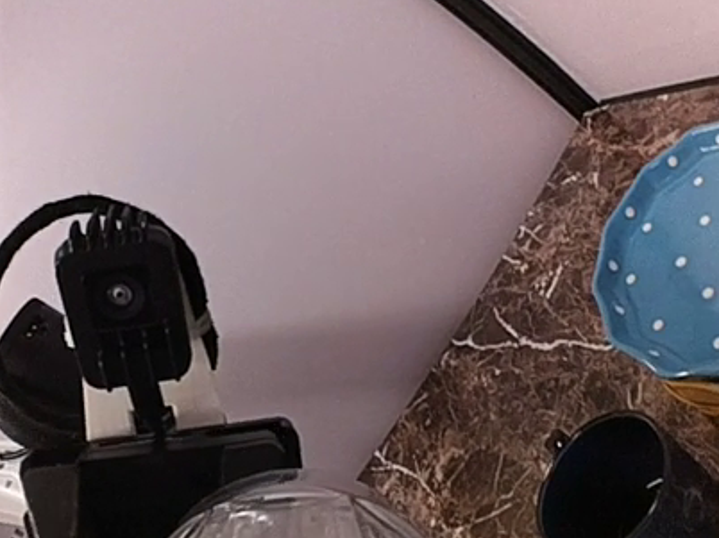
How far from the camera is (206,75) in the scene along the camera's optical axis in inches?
26.51

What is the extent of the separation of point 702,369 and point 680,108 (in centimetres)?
37.2

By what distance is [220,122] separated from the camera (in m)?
0.682

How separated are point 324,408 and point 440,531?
0.864 ft

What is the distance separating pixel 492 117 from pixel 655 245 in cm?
42.3

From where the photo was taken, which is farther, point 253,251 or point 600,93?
point 600,93

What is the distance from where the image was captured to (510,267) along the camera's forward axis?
702 mm

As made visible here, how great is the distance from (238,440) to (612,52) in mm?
658

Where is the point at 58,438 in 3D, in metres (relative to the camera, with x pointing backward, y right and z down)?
(-0.250, -0.138, 0.078)

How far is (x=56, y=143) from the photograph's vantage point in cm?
63.1

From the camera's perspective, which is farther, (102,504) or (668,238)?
(668,238)

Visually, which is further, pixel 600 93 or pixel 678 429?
pixel 600 93

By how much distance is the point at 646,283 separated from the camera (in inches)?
15.07

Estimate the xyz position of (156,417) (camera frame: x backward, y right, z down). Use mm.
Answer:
(-195, -68, 50)

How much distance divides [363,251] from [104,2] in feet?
1.423

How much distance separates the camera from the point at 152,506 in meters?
0.180

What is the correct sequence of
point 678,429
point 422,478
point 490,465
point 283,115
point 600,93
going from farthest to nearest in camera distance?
point 600,93
point 283,115
point 422,478
point 490,465
point 678,429

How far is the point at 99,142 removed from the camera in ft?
2.117

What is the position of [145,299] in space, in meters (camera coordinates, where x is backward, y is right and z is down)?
(-0.175, -0.063, 0.009)

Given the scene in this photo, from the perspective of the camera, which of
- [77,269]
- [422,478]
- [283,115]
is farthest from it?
[283,115]

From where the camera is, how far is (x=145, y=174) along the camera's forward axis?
663 mm

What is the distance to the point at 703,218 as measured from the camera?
1.205 ft

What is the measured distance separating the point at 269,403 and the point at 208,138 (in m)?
0.323
